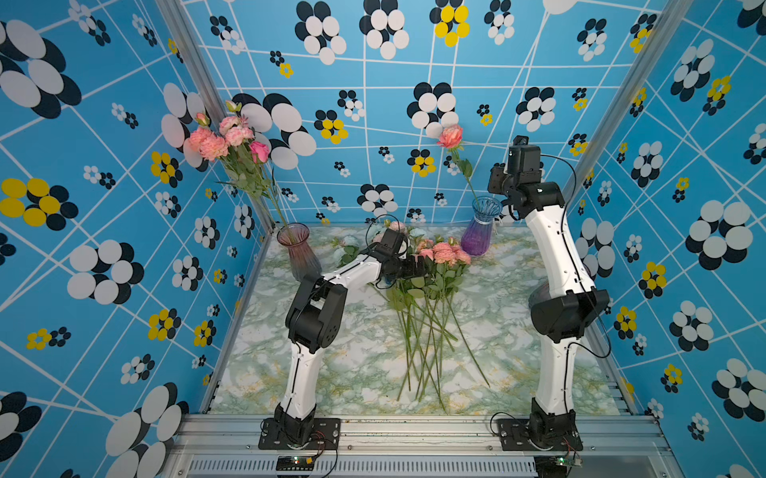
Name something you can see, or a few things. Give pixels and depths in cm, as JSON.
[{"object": "large pink carnation stem", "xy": [208, 145], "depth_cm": 74.5}, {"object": "magenta pink rose stem", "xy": [259, 151], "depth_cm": 79.8}, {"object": "pink grey ribbed glass vase", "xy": [306, 268], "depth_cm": 99.2}, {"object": "aluminium front frame rail", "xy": [220, 446], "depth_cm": 74.6}]
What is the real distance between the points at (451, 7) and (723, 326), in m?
0.942
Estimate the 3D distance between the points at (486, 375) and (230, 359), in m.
0.758
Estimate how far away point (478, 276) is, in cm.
106.7
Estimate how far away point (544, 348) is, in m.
0.620
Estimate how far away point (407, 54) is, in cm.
79.1
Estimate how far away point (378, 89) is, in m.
0.864
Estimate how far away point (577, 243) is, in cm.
110.7
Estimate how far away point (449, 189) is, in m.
1.132
